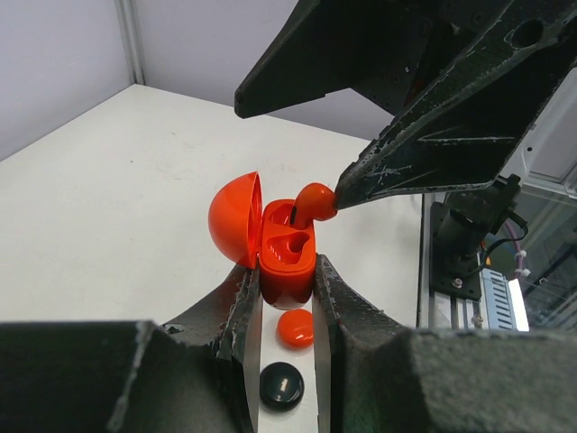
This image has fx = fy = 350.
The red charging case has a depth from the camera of 122 millimetres.
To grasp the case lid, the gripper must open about 20 millimetres.
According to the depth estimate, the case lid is 118 millimetres from the camera.
